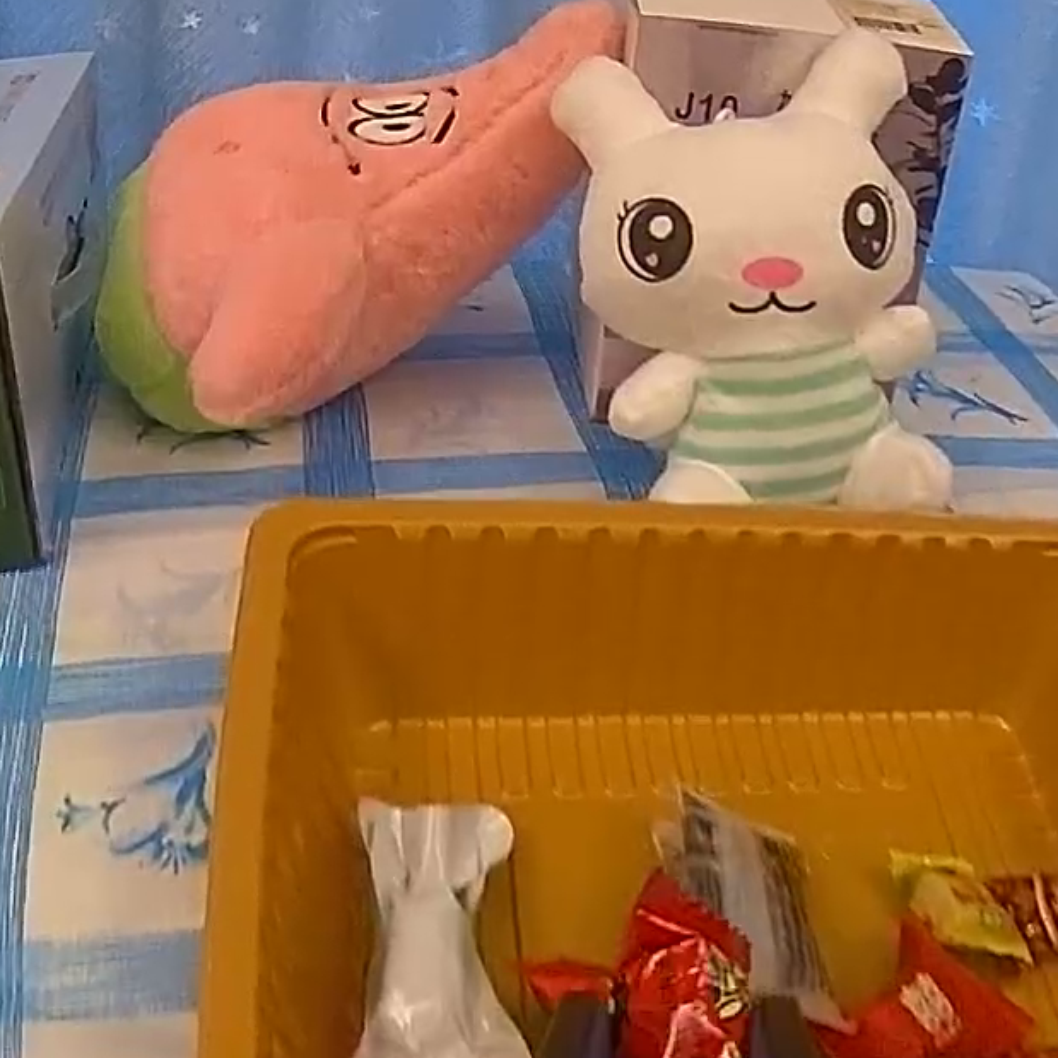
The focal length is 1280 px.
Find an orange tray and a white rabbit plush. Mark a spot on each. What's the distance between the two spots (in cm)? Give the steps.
Orange tray: pixel (981, 693), depth ≈ 42.7 cm
White rabbit plush: pixel (735, 245), depth ≈ 41.7 cm
Gap across the image ≈ 17.5 cm
Depth gap = 42.7 − 41.7 = 1.0 cm
Total distance = √(gap across the image² + depth gap²) = √(17.5² + 1.0²) = 17.5 cm
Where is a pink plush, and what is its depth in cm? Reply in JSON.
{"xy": [298, 229], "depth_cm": 43.9}
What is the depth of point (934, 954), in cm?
33.4
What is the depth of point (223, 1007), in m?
0.245
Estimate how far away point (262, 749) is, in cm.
29.4
